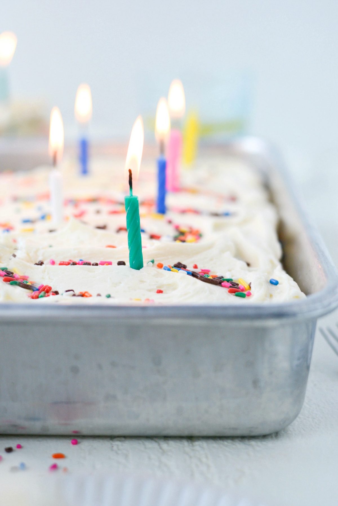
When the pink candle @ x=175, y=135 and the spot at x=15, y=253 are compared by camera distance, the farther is the pink candle @ x=175, y=135.
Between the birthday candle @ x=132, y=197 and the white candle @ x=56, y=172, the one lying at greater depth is the white candle.
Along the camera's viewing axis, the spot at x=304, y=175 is 61 cm out.
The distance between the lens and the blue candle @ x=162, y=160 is 41 cm.
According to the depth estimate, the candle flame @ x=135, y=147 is 34 cm from the camera.
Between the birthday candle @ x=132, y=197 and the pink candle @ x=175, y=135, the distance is 15 cm.
